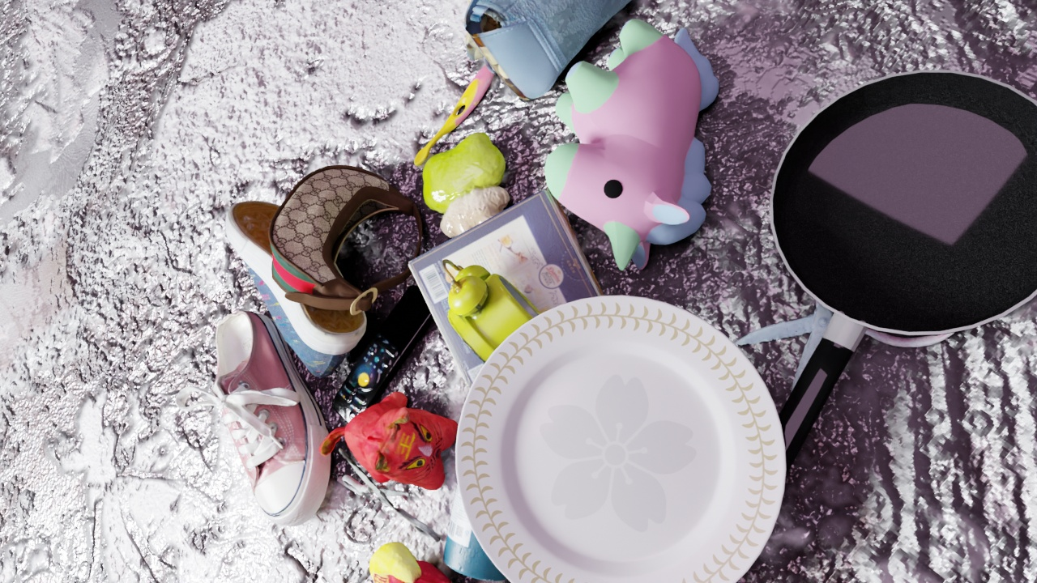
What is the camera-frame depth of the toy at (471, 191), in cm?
73.8
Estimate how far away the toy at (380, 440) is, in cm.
68.3
